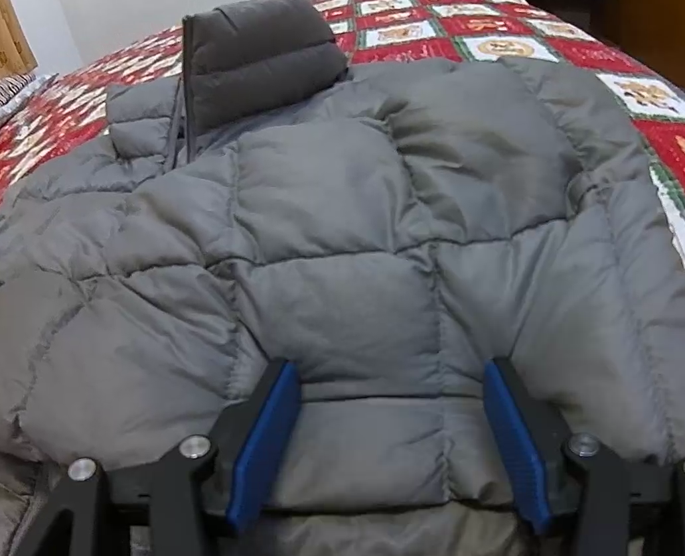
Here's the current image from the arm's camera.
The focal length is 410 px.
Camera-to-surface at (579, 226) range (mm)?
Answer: 112 mm
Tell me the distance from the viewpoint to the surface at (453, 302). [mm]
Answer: 115 mm
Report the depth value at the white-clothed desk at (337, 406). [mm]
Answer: Not in view
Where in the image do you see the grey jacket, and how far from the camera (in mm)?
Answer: (346, 237), 134 mm
